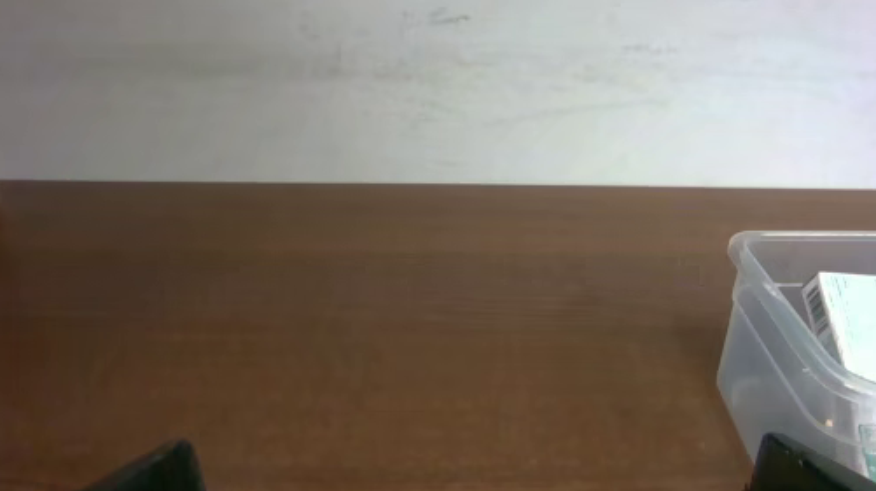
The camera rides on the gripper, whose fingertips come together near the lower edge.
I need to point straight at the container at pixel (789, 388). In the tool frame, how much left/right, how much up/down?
13.6 cm to the right, then 8.6 cm down
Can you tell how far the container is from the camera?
24.9 cm
